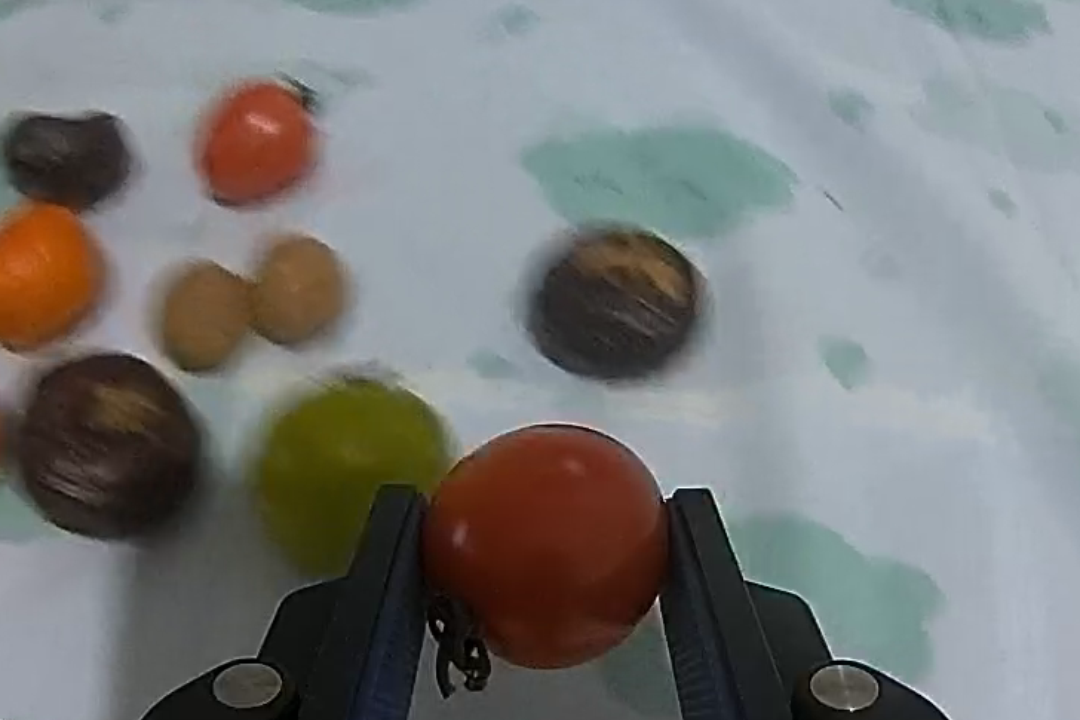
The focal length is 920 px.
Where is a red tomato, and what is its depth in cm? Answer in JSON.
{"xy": [548, 526], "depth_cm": 10.6}
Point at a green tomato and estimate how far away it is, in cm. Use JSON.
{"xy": [350, 438], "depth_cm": 15.1}
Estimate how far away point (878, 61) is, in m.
0.277
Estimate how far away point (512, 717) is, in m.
0.145
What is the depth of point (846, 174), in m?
0.238
